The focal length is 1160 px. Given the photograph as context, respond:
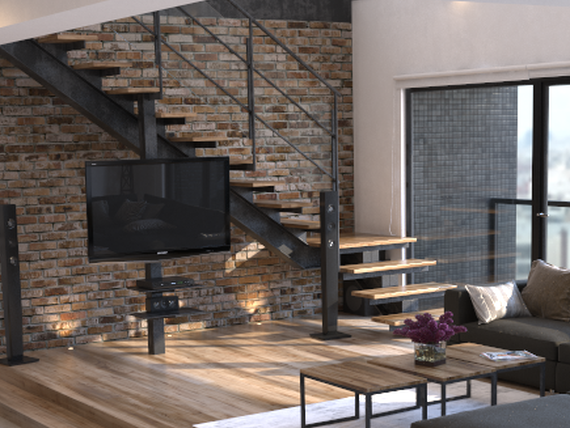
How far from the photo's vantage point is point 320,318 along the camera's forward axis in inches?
415

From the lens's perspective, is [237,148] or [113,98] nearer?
[113,98]

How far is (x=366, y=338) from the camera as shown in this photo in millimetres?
9484

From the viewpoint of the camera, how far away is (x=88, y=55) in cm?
944

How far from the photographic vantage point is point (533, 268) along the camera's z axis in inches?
327

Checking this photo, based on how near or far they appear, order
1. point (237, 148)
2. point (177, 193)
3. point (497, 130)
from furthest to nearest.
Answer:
point (237, 148)
point (497, 130)
point (177, 193)

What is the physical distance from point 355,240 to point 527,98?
1.97 m

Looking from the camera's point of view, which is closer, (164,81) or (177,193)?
(177,193)

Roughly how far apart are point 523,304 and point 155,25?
3345 millimetres

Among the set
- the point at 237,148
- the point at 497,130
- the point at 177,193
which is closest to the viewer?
the point at 177,193

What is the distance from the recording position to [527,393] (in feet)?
24.1

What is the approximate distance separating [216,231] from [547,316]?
2638mm

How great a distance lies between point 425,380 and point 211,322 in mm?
4199

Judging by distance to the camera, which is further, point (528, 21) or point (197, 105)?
point (197, 105)

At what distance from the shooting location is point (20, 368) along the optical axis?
8554 millimetres

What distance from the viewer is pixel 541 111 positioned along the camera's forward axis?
9.02 metres

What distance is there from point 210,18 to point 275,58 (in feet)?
5.13

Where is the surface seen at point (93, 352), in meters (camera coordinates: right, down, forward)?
(-1.51, 1.10, 9.12)

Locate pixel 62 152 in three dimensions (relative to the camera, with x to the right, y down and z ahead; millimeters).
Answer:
(-1777, -486, 9343)

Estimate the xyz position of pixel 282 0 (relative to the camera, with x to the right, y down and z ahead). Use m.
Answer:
(-0.02, -1.86, 10.43)

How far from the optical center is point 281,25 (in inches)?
411

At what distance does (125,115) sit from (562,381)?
3.98 metres

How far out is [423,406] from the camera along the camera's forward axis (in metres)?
6.22
